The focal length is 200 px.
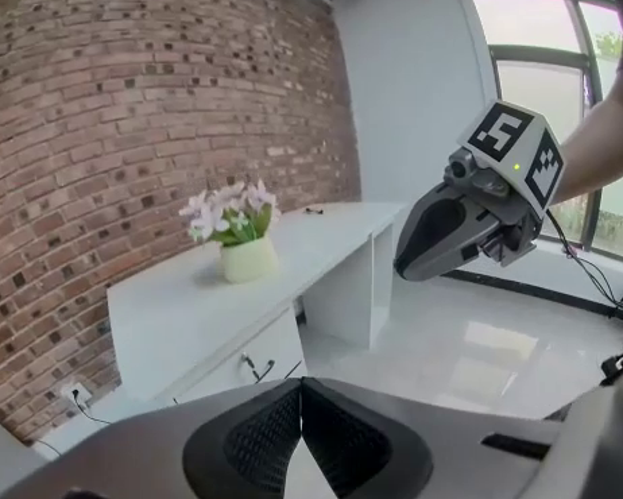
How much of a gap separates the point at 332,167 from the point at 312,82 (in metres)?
0.650

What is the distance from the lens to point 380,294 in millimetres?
1269

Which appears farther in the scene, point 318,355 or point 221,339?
point 318,355

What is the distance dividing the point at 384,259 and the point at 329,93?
1354mm

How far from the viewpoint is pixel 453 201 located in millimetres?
192

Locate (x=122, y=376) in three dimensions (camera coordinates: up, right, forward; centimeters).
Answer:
(-18.3, -28.3, 19.7)

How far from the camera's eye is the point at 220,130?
33.46 inches

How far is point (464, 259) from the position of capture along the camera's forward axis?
17.0 cm

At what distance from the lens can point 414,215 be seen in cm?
22.3

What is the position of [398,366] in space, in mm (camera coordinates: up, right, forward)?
(-613, 474, 942)

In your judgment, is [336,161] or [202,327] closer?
[202,327]

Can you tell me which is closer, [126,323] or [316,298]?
[126,323]

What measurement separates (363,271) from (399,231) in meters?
1.144

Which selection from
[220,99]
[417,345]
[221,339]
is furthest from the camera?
[417,345]

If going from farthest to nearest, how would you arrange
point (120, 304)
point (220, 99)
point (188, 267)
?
point (220, 99) > point (188, 267) > point (120, 304)

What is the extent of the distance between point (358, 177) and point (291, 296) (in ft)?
5.794

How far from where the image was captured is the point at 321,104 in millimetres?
1386

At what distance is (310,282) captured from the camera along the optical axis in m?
0.422

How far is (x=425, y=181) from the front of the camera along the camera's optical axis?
1.603 metres

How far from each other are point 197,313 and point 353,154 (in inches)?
73.28

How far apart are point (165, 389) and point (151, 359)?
0.075 metres

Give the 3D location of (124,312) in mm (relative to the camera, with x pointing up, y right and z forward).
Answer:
(-140, -450, 368)

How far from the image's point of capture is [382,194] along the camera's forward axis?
187.0 centimetres
